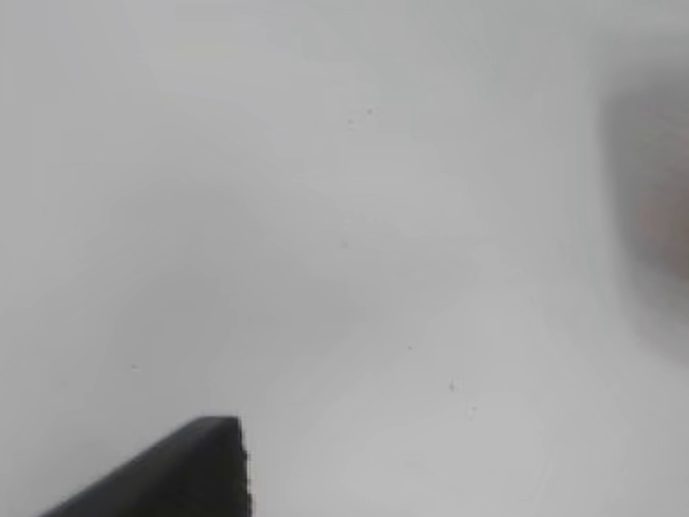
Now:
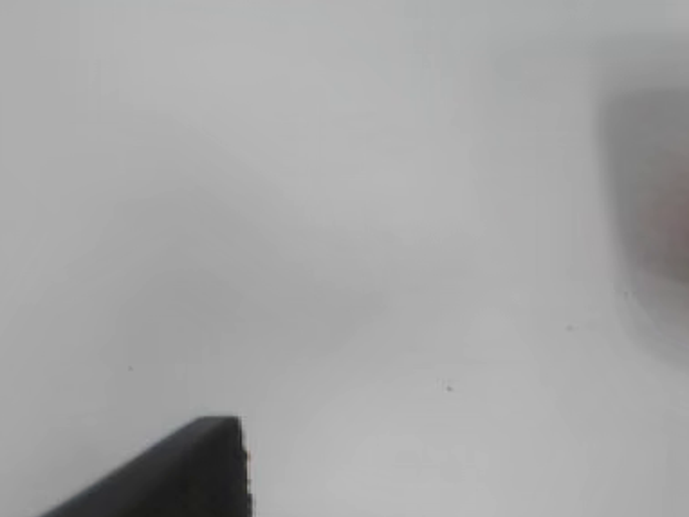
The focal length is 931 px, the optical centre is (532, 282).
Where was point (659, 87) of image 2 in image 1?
[660, 85]
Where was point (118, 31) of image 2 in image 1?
[119, 29]
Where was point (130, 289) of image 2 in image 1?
[131, 286]
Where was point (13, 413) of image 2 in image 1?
[14, 411]
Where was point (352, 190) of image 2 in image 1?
[353, 187]
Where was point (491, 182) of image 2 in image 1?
[492, 180]
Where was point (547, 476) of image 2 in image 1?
[548, 474]
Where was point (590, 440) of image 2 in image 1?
[591, 438]
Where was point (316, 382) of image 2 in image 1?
[317, 380]
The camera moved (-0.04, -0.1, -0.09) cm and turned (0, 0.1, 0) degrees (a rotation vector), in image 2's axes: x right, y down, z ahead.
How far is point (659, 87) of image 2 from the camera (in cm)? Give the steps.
Match in image 1: (660, 85)
Lens distortion: small
With the camera's turn undone = (660, 85) rotated by (0, -0.1, 0) degrees = (658, 85)
Disparity in y = 85 - 87 = -2 px, too small to triangulate
Estimated depth: about 57.1 cm
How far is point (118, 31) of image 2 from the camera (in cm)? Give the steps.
Match in image 1: (119, 29)
Lens distortion: small
With the camera's turn undone = (119, 29) rotated by (0, -0.1, 0) degrees = (117, 29)
Disparity in y = 29 - 31 = -2 px, too small to triangulate
Estimated depth: about 57.7 cm
